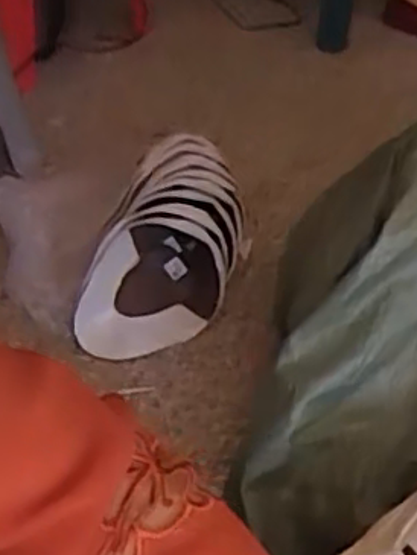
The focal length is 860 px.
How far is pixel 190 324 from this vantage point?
3.769ft

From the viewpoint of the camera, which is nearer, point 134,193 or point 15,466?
point 15,466

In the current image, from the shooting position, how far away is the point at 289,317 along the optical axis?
944mm

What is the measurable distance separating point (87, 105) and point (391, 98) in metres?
0.548

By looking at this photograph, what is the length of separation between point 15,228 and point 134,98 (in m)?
0.451

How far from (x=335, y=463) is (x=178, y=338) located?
31.7 centimetres

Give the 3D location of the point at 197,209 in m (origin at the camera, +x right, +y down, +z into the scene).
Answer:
(-0.015, -0.091, 1.158)

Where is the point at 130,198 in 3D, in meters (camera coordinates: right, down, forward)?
(-0.106, -0.106, 1.170)

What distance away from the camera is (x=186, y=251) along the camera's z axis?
1.153m

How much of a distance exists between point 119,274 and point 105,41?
0.608m

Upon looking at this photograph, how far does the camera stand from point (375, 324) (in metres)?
0.867

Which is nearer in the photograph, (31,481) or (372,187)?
(31,481)

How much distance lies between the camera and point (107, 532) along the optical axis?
31.4cm

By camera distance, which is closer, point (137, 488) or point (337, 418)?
point (137, 488)

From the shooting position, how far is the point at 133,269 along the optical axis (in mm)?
1147

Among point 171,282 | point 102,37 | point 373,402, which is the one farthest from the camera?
point 102,37

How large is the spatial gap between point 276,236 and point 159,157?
207mm

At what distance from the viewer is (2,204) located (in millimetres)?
1206

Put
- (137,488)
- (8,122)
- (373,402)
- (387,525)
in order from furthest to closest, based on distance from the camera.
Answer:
1. (8,122)
2. (373,402)
3. (387,525)
4. (137,488)

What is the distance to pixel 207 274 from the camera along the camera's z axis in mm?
1155

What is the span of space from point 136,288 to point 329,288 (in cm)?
32.3

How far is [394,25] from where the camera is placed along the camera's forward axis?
1.720m

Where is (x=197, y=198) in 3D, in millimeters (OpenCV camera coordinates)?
(-16, -106, 1168)
